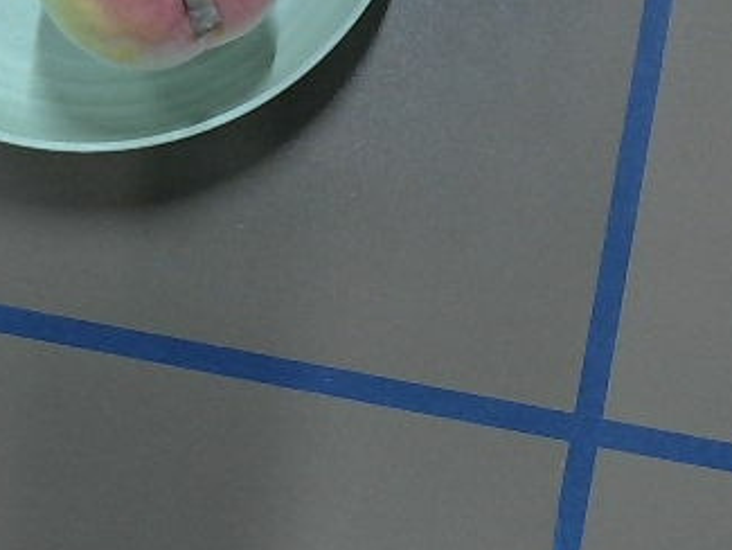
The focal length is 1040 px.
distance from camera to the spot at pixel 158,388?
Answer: 36.8 cm
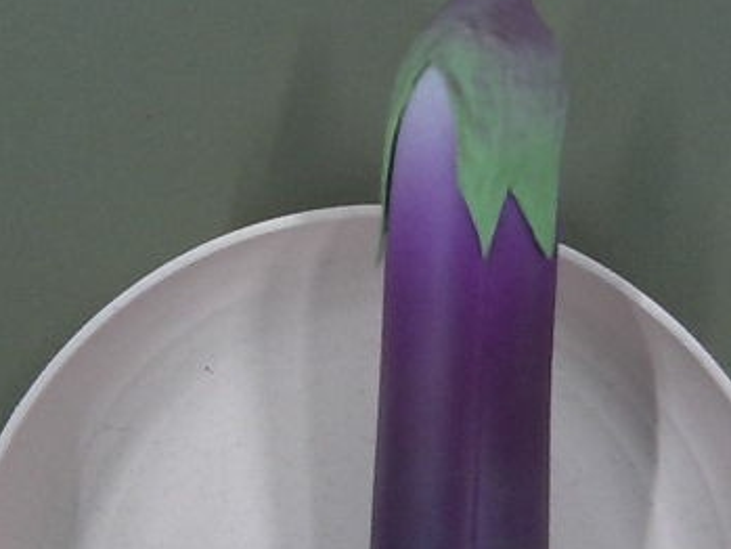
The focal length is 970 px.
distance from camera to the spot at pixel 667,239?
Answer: 25.2 cm
